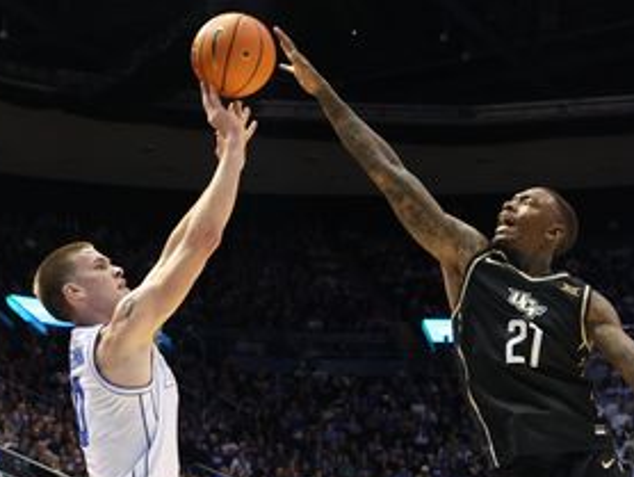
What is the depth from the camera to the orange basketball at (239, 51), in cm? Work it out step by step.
Opposite edges: (234, 12), (234, 100)
Actual span across the view ≈ 26.8 cm
Span in pixels = 100 - 12 = 88 px
Focal length ≈ 1550 px
Distance = focal length × actual span / span in pixels = 1550 × 26.8 / 88 = 472.0 cm
